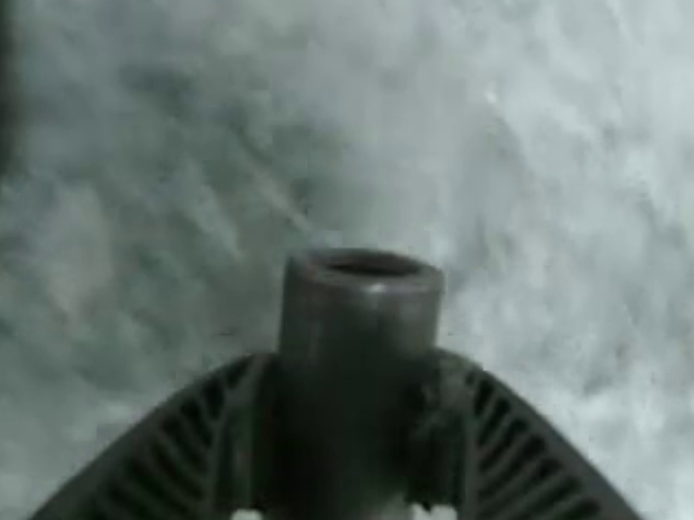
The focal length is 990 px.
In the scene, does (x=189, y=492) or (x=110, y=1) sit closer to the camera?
(x=189, y=492)

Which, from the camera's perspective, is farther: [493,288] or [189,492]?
[493,288]

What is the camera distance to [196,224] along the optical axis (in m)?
0.173

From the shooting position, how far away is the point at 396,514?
4.70 inches

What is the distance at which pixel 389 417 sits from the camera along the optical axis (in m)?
0.116

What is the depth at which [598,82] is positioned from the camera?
188 millimetres

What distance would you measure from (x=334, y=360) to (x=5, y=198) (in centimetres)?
8.4

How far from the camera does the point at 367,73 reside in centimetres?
18.3

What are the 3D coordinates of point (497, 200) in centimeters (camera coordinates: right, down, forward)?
(2.8, -1.1, 18.0)

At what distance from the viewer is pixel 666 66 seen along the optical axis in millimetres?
190

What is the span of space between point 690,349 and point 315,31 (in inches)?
3.56

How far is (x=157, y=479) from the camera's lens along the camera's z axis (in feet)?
0.332

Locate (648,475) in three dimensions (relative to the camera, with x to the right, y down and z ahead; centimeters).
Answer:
(5.3, 3.7, 17.3)

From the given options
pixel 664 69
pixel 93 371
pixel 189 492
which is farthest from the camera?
pixel 664 69

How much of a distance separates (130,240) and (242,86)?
3.4 centimetres

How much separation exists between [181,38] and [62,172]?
0.032 m

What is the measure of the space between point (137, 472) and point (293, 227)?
0.078m

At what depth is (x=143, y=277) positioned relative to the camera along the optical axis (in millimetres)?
170

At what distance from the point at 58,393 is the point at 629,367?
0.319 ft

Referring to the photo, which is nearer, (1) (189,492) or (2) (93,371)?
(1) (189,492)

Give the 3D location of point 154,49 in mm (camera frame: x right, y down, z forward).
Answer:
(-35, -38, 180)

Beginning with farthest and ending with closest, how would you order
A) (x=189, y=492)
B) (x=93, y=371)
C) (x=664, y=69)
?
(x=664, y=69)
(x=93, y=371)
(x=189, y=492)

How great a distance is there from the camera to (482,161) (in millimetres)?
181
